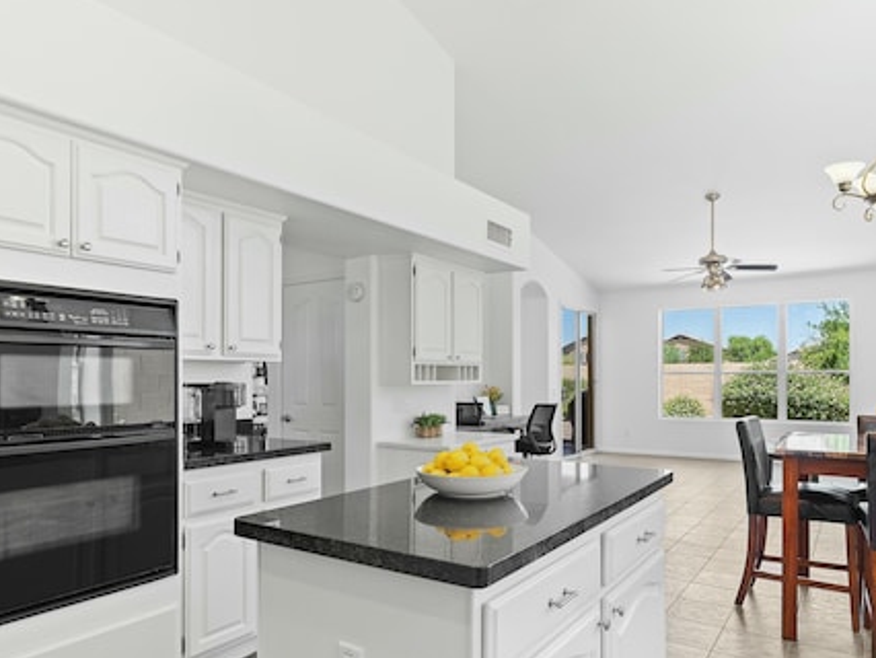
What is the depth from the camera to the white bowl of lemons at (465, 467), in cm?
175.1
